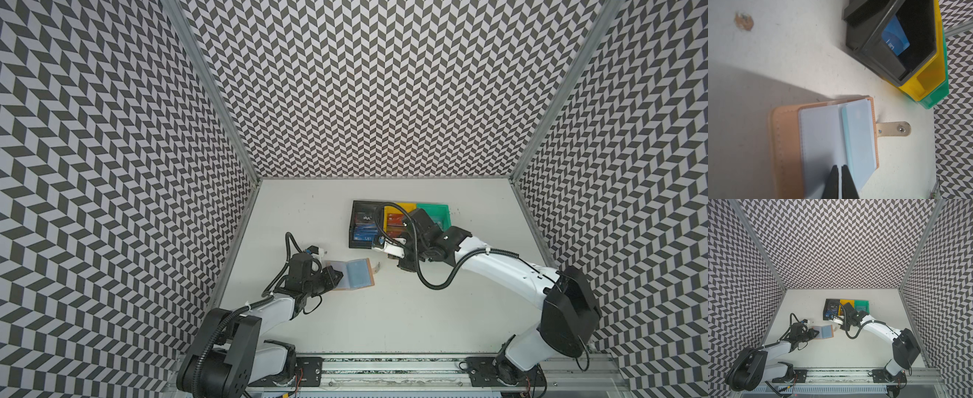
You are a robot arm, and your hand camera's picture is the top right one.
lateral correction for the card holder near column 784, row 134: left: 34 mm
